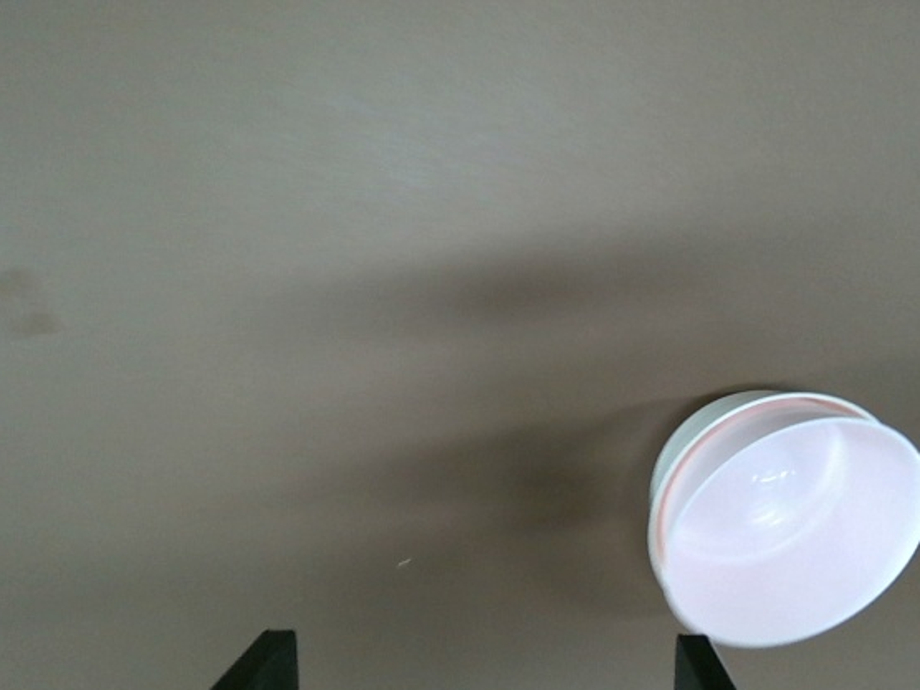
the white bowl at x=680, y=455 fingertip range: 155 millimetres
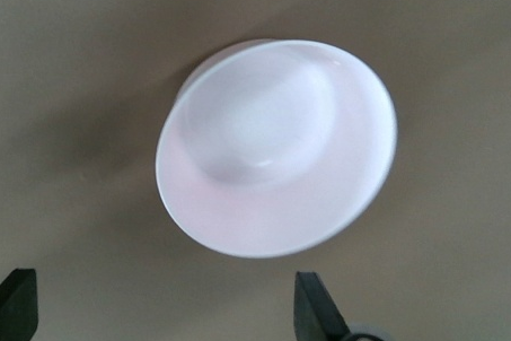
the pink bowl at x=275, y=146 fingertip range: 124 millimetres
